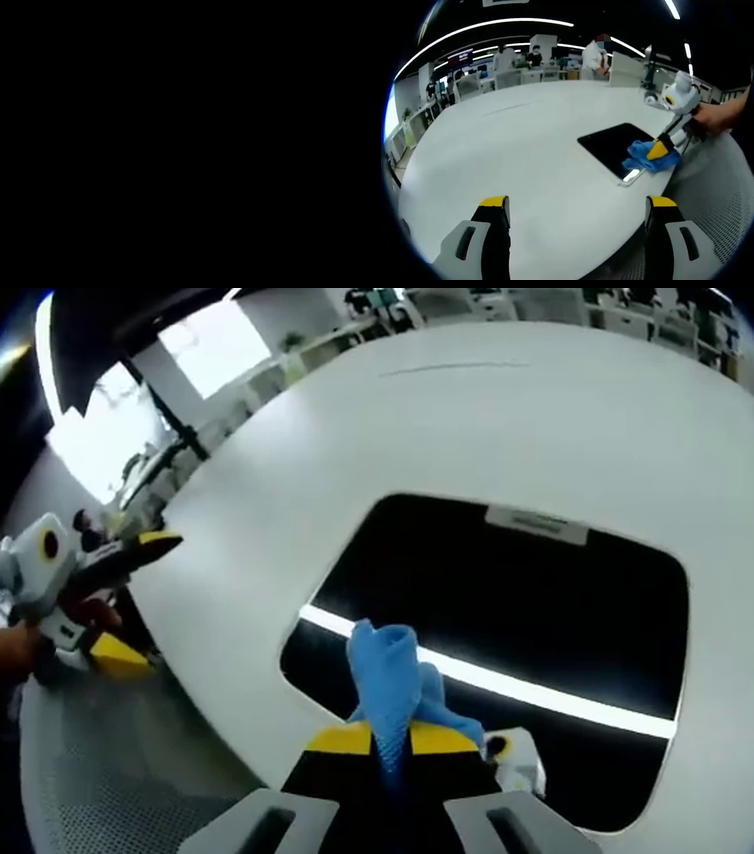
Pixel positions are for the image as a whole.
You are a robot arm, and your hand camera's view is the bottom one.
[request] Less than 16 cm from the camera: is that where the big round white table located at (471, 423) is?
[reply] nope
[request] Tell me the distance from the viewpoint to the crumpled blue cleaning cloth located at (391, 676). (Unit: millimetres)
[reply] That's 106 mm.
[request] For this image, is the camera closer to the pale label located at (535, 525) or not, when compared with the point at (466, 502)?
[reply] yep
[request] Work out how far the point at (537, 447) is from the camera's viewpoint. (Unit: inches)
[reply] 8.2 in, roughly.
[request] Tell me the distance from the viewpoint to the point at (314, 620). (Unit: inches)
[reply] About 7.2 in.
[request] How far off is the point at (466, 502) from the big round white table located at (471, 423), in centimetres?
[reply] I'd say 13.2 cm.
